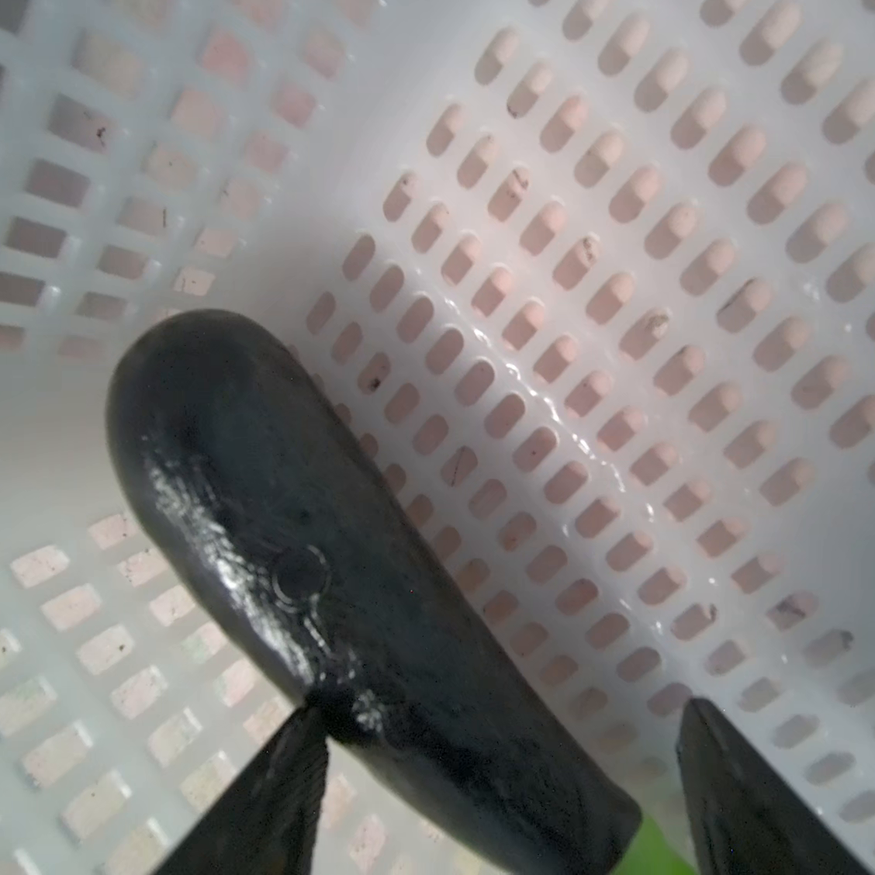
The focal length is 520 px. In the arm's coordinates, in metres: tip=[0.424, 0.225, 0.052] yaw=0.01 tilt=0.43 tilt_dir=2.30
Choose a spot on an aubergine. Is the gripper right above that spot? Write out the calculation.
Aubergine: pixel (286, 524)
Spot straight below the gripper: (491, 731)
Gap right in the image ≈ -0.037 m
Gap up in the image ≈ 0.034 m
Image right, in the arm's axes = (cos(yaw), sin(yaw)) = (cos(0.01), sin(0.01)) = (1.000, 0.010)
Image up, in the arm's axes = (-sin(yaw), cos(yaw)) = (-0.010, 1.000)
Move = gap right × image right + gap up × image up = -0.037 × (1.000, 0.010) + 0.034 × (-0.010, 1.000) = (-0.037, 0.034) m
New position = tip + move = (0.424, 0.225) + (-0.037, 0.034) = (0.387, 0.259) m
Distance to move = √((-0.037)² + 0.034²) = 0.050 m
Lined up (within 0.02 m)? 0.050 ≥ 0.02, so no
